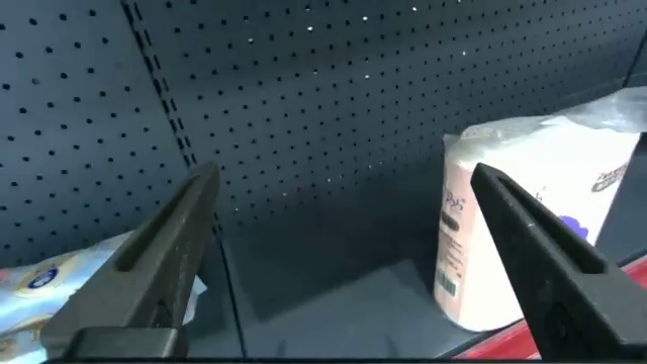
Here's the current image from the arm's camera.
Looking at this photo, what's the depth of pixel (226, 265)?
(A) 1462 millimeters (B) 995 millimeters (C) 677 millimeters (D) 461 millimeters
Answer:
(D)
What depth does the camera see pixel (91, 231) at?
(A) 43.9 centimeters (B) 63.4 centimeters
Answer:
(A)
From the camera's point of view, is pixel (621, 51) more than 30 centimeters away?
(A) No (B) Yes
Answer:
(B)
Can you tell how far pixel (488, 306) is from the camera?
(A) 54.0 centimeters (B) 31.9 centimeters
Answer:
(B)
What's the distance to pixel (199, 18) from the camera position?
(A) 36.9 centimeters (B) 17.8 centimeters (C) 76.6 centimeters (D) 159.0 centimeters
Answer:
(A)
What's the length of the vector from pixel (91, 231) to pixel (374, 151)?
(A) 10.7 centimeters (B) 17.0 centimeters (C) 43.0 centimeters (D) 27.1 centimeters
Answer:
(C)
